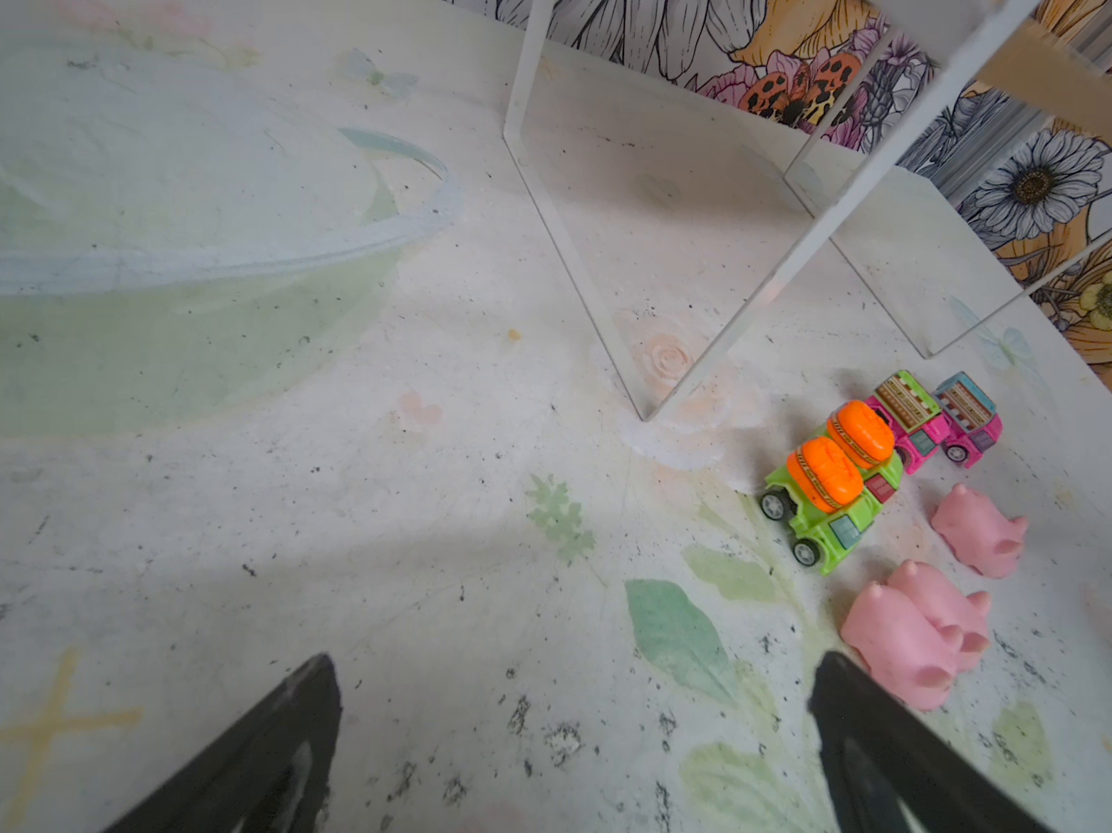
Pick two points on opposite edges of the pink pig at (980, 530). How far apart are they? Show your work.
Real size ≈ 3.3 cm
Edge pixels: (963, 563), (994, 505)
Apparent size = √((994 − 963)² + (563 − 505)²) = 66 px
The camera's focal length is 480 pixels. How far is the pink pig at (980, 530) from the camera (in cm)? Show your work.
Distance from the camera = focal length × real size / apparent size = 480 × 3.3 / 66 = 24.0 cm
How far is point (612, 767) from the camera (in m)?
0.148
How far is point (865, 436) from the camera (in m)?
0.228
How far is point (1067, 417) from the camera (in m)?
0.426
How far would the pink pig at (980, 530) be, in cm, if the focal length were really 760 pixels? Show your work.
Distance from the camera = focal length × real size / apparent size = 760 × 3.3 / 66 = 38.0 cm
